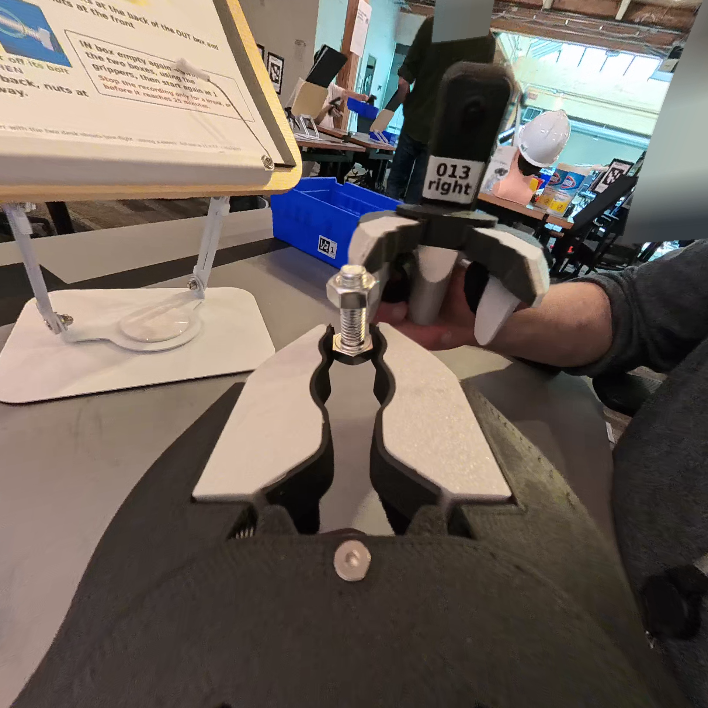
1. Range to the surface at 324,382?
10.0 centimeters
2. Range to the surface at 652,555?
21.4 centimeters
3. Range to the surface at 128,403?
25.1 centimeters
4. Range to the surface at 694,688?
17.1 centimeters
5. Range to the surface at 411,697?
3.7 centimeters
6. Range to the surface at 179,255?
46.0 centimeters
